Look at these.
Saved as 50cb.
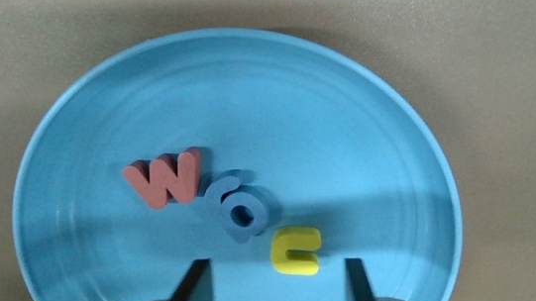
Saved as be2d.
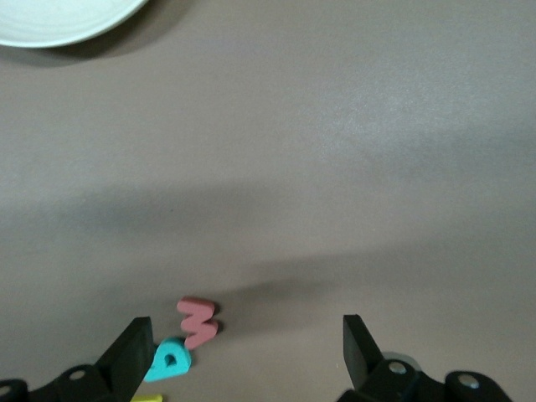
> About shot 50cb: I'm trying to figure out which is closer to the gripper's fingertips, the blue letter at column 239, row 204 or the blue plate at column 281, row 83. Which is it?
The blue letter
